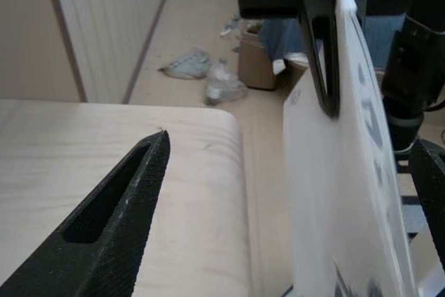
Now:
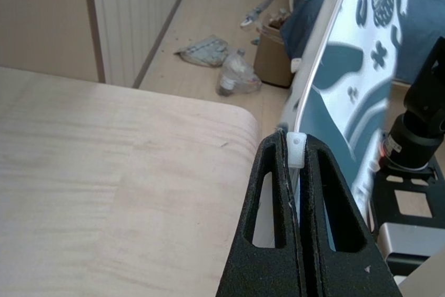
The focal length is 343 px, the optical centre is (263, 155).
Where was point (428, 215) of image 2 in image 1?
[415, 194]
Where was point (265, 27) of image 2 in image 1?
[244, 34]
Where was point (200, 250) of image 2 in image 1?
[192, 247]
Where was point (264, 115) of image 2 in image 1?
[253, 118]
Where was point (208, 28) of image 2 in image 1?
[189, 41]
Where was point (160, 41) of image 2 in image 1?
[142, 59]
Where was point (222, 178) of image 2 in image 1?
[208, 178]
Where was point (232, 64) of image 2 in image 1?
[216, 73]
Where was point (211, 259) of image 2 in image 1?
[203, 254]
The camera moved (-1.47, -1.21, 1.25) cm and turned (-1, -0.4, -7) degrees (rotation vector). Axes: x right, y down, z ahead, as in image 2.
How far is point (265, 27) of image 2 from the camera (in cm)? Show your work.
In image 1: (244, 34)
Lens distortion: small
With the camera's turn undone = (244, 34) rotated by (1, 0.4, 7) degrees = (262, 26)
Parallax in x = 262 - 265 = -3 px, too small to triangulate
Estimated depth ≈ 149.2 cm
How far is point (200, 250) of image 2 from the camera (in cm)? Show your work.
In image 1: (192, 247)
Lens distortion: small
With the camera's turn undone = (192, 247) rotated by (1, 0.4, 7) degrees = (185, 231)
Parallax in y = 231 - 250 = -19 px
Pixels from centre = 231 - 155 = 76 px
Depth = (focal length × move down - pixels from centre × move ahead) / parallax = (343 × (-1.21) - 76 × 1.25) / (-19) = (-415.03 - 95) / (-19) = -510.03 / (-19) = 26.8 cm
